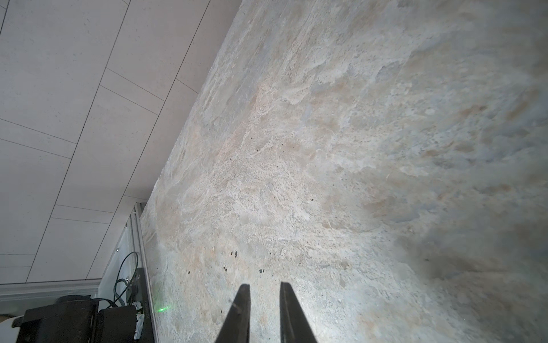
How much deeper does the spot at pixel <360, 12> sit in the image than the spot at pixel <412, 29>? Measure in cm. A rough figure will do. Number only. 4
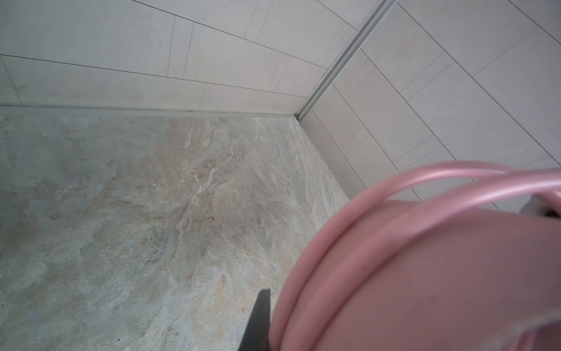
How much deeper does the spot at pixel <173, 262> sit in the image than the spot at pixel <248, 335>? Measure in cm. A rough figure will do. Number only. 27
